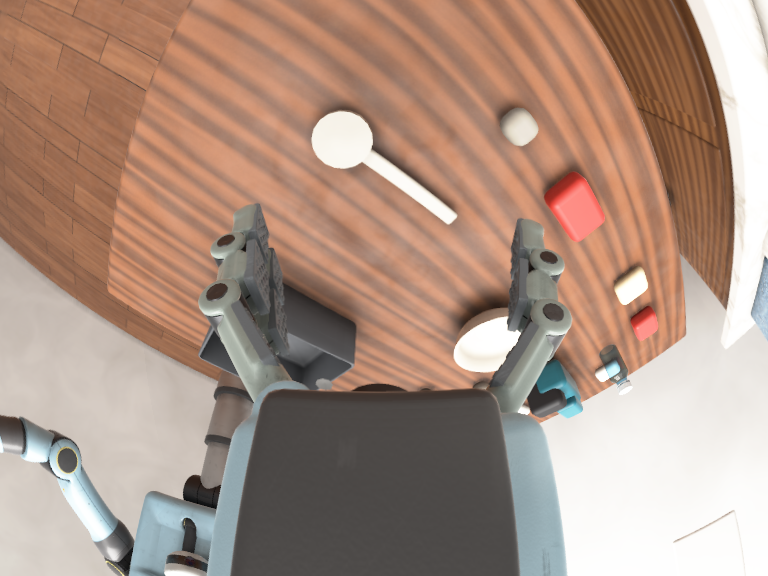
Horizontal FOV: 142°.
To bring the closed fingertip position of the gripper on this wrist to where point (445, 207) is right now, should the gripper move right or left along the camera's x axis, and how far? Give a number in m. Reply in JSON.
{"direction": "right", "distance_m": 0.049}

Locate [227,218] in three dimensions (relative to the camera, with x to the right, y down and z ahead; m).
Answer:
(-0.150, -0.067, 0.265)

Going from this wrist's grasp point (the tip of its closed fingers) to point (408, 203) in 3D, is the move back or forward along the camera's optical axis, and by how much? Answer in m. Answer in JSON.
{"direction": "forward", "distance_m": 0.118}

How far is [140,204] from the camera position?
24.4 cm

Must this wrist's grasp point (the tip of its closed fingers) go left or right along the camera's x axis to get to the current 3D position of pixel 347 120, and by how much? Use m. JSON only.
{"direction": "left", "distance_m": 0.030}

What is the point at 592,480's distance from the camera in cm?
78.7

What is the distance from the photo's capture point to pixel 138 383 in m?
1.609

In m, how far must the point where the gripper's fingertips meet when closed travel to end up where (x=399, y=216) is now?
0.132

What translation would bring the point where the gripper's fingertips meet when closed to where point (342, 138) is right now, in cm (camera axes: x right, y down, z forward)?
(-3.4, -8.4, 6.3)

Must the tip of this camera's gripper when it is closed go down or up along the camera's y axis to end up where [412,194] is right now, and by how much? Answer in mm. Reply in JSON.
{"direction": "up", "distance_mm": 51}

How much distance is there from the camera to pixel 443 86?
0.630 feet

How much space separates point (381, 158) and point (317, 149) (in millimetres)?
50

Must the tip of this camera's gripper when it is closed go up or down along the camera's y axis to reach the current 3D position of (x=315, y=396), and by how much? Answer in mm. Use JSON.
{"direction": "down", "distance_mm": 39}

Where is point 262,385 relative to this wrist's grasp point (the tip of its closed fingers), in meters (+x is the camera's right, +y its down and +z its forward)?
(-0.033, 0.049, -0.074)

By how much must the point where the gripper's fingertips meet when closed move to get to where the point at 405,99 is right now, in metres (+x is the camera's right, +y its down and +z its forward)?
(0.012, -0.115, 0.056)

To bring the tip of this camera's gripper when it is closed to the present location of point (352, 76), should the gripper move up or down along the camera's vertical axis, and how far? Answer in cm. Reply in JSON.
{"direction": "up", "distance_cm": 12.8}

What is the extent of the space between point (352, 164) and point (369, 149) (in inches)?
0.70

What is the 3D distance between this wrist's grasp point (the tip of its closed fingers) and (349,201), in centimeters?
13.0

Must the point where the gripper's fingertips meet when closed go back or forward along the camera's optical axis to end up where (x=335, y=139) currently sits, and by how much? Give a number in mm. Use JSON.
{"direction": "forward", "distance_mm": 63}

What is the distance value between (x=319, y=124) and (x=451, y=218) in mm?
135
